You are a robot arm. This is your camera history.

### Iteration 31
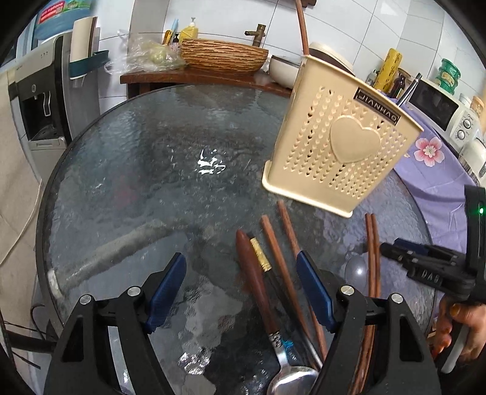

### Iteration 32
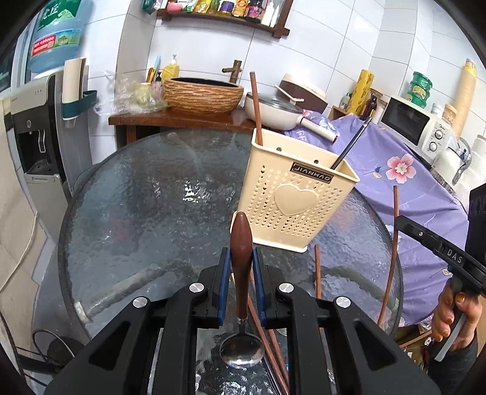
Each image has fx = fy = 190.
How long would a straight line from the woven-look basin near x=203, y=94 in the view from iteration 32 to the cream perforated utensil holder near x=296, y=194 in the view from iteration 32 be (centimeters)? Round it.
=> The distance is about 63 cm.
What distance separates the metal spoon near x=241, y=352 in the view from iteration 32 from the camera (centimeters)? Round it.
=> Its depth is about 10 cm.
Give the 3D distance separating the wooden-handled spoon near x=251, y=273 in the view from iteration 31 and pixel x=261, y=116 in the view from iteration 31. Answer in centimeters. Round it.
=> It comes to 35 cm.
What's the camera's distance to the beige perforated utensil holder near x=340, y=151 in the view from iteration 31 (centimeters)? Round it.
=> Around 16 cm.
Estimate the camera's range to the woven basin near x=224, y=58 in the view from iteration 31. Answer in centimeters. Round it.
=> That's 53 cm.
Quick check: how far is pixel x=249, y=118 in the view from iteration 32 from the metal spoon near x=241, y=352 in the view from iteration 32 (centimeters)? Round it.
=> It comes to 92 cm.
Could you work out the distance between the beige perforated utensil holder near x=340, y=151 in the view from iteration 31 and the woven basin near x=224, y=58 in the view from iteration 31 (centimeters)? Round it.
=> About 63 cm.
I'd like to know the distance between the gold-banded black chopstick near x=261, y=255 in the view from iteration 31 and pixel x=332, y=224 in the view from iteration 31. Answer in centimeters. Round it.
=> Close to 12 cm.
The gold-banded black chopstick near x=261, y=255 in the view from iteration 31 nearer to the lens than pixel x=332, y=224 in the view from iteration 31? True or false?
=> True
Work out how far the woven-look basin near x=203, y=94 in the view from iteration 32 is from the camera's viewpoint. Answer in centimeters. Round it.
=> It's about 64 cm away.
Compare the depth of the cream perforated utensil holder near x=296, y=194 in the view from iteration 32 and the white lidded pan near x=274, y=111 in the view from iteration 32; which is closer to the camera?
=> The cream perforated utensil holder is the nearer one.
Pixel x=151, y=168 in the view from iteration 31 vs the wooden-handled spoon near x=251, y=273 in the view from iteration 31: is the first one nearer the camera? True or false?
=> False
